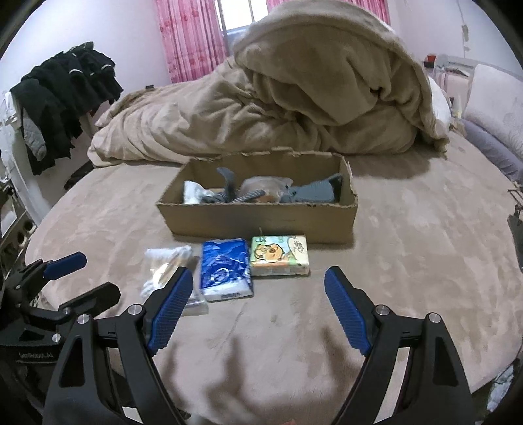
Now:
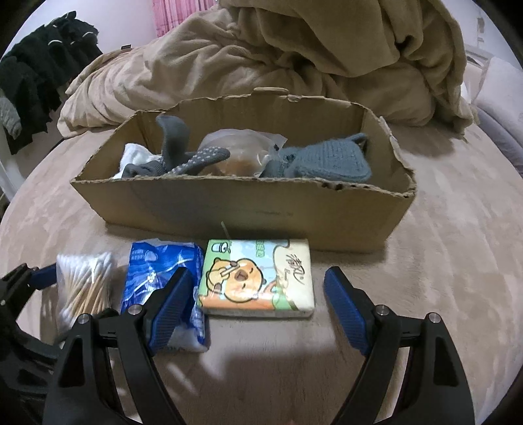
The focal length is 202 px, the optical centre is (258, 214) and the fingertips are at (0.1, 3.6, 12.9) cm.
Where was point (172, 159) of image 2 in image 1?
[229, 194]
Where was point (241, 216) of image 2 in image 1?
[269, 223]
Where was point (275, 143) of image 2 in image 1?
[285, 184]
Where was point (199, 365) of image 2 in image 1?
[248, 302]
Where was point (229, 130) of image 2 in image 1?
[259, 177]
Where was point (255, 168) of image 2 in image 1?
[276, 199]
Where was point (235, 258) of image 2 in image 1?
[268, 243]
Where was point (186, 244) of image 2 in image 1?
[237, 239]
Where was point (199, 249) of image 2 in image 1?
[245, 241]
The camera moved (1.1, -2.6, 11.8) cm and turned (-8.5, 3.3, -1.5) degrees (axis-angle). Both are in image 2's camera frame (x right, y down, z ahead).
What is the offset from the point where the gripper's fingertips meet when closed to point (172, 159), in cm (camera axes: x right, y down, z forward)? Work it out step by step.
Same point in image 1: (229, 194)
Lens distortion: too large to triangulate
Depth by eye ≈ 13.0 cm
Right of the camera ≈ -6.1 cm
Down from the camera ≈ -3.9 cm
Offset = (right, down, depth) - fingertips = (-6.1, -3.9, 13.0) - (0.1, 3.6, 12.9) = (-6.2, -7.5, 0.1) cm
Is that point where the fingertips would close? no
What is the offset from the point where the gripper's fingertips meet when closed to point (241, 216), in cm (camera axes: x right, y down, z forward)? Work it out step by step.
Same point in image 1: (269, 223)
Lens distortion: small
With the camera's turn undone = (269, 223) rotated by (8.5, -3.3, 1.5) degrees = (258, 193)
Disparity in y = 193 - 216 = -23 px
Pixels from centre = 193 - 214 = -21 px
Depth = (focal length · move down - pixels from centre · move ahead) / disparity = (202 · (-2.6) - (-21) · 11.8) / (-23) = (-525.2 - (-247.8)) / (-23) = -277.4 / (-23) = 12.1 cm
Right of the camera = (x - centre x) · depth / focal length = (241 - 258) · 12.1 / 202 = -1.0 cm
Down from the camera = (y - centre y) · depth / focal length = (216 - 214) · 12.1 / 202 = 0.1 cm
Offset = (right, down, depth) - fingertips = (-1.0, 0.1, 12.1) - (0.1, 3.6, 12.9) = (-1.1, -3.5, -0.8) cm
Is that point where the fingertips would close? no
